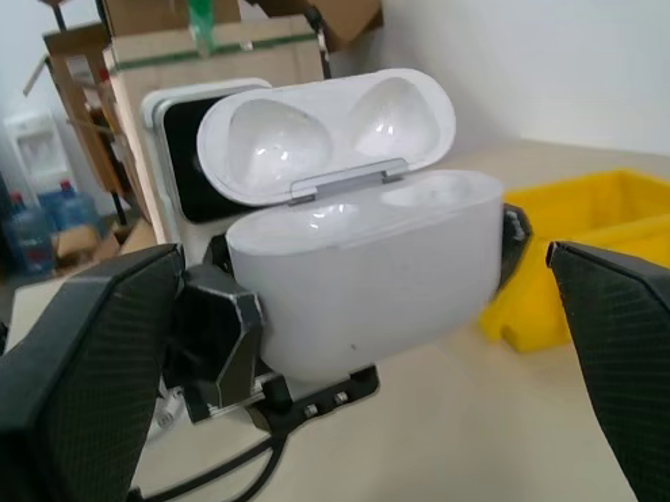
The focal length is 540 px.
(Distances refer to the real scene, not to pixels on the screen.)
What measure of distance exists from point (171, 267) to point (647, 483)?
3.07 inches

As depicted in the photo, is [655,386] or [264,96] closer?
[655,386]

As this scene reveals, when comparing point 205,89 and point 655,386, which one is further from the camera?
point 205,89

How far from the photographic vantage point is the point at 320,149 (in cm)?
13.0

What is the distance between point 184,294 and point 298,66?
110.6cm

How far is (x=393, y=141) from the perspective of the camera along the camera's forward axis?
0.133 metres

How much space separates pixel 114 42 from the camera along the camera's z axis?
0.934 m

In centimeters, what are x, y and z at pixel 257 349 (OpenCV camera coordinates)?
(-1.5, 1.9, 10.5)

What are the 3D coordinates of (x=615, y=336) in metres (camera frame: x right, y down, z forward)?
(0.042, 0.013, 0.080)

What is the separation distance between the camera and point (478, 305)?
112mm

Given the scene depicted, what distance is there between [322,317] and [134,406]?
0.034 m

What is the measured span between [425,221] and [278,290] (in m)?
0.030

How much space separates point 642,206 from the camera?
0.468m

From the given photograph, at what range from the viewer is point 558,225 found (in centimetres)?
48.4

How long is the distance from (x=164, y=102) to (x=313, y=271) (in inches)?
3.93

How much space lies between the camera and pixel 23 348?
0.206ft

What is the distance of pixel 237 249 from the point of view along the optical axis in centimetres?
10.3

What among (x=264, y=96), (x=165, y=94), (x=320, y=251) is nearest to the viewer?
(x=320, y=251)

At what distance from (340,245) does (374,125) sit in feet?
0.172

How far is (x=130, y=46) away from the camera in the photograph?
949 mm

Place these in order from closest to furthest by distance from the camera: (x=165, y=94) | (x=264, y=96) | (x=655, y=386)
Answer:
1. (x=655, y=386)
2. (x=264, y=96)
3. (x=165, y=94)

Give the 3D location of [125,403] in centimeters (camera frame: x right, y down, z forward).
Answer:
(-2.9, 2.1, 7.4)

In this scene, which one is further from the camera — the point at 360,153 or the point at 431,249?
the point at 360,153
